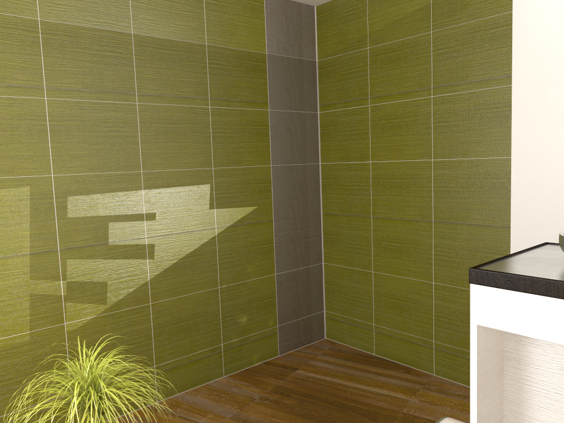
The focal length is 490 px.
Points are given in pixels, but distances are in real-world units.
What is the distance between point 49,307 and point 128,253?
52 centimetres

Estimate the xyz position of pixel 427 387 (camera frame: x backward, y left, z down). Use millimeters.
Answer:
(-3236, -965, 1166)

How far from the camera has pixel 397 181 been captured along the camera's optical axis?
3.49 m

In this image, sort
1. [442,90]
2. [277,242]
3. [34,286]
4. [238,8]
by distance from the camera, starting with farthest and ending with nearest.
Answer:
[277,242] > [238,8] > [442,90] > [34,286]

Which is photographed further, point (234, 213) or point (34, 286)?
point (234, 213)

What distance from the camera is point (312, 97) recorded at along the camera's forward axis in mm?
3948

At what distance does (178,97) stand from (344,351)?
7.59ft

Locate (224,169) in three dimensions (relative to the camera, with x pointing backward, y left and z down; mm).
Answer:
(-3425, 400, -292)

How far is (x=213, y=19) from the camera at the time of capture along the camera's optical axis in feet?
10.8

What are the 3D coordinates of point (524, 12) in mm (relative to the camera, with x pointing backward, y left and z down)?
(-2741, -1359, -1114)

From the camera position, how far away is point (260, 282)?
3687 mm

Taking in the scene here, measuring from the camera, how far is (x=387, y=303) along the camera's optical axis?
144 inches

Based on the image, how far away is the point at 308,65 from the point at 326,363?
7.63 feet

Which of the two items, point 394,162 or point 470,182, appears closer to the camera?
point 470,182

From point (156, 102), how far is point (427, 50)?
5.87 feet

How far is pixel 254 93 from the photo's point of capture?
11.7 ft

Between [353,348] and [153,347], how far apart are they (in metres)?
1.64

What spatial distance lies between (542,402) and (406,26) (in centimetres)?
249

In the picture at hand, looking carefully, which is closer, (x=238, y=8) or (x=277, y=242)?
(x=238, y=8)

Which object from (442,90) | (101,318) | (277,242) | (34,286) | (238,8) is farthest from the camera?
(277,242)

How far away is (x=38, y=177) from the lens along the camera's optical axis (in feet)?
8.64

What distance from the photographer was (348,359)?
374 cm

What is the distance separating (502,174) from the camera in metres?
2.92
